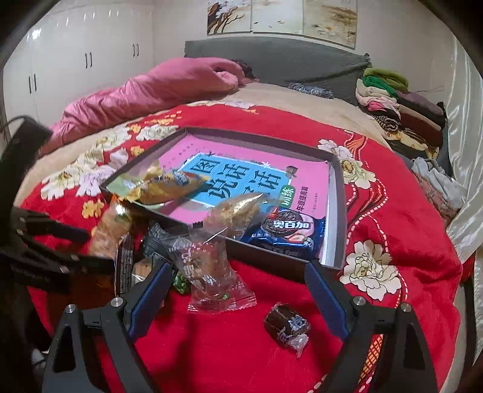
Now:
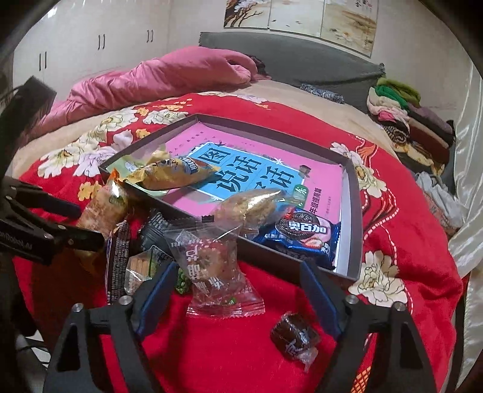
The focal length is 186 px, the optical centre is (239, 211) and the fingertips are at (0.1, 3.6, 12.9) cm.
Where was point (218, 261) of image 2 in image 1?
[209, 261]
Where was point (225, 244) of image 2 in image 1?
[214, 245]
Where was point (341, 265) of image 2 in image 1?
[328, 257]
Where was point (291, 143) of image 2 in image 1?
[278, 146]
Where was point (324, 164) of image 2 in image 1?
[311, 162]
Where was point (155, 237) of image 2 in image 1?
[155, 245]
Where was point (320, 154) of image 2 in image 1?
[306, 153]
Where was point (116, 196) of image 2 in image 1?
[120, 214]
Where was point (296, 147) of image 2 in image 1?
[283, 149]
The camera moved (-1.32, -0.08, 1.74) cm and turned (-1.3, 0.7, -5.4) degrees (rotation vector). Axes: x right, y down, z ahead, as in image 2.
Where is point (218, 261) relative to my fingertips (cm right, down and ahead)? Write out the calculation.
Same point in image 1: (209, 261)
Lens distortion: small
With the camera's turn undone = (209, 261) rotated by (1.3, -0.7, 5.4) degrees = (202, 253)
Disparity in x = 202 − 218 = -16 px
Pixels from centre = 202 − 239 = -37 px
Depth = (focal length × move right − pixels from centre × move ahead) / disparity = (186 × (-1.32) − (-37) × 1.74) / (-16) = (-245.52 − (-64.38)) / (-16) = -181.14 / (-16) = 11.3 cm
Right of the camera = (x − centre x) × depth / focal length = (218 − 239) × 11.3 / 186 = -1.3 cm
Down from the camera = (y − centre y) × depth / focal length = (261 − 211) × 11.3 / 186 = 3.0 cm
From the fingertips = (right, down, depth) − fingertips = (-1.3, 3.0, 11.3) − (0.1, 3.6, 12.9) = (-1.4, -0.6, -1.6) cm
Between the fingers? yes
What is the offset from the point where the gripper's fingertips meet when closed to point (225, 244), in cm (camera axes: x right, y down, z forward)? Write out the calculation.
Same point in image 1: (214, 245)
Lens distortion: small
With the camera's turn undone = (214, 245) rotated by (1.3, -0.7, 5.4) degrees = (209, 238)
Disparity in x = 209 − 225 = -16 px
Pixels from centre = 209 − 239 = -30 px
Depth = (focal length × move right − pixels from centre × move ahead) / disparity = (186 × (-1.32) − (-30) × 1.74) / (-16) = (-245.52 − (-52.2)) / (-16) = -193.32 / (-16) = 12.1 cm
Right of the camera = (x − centre x) × depth / focal length = (225 − 239) × 12.1 / 186 = -0.9 cm
Down from the camera = (y − centre y) × depth / focal length = (244 − 211) × 12.1 / 186 = 2.1 cm
From the fingertips = (right, down, depth) − fingertips = (-0.9, 2.1, 12.1) − (0.1, 3.6, 12.9) = (-1.0, -1.5, -0.8) cm
Between the fingers? maybe
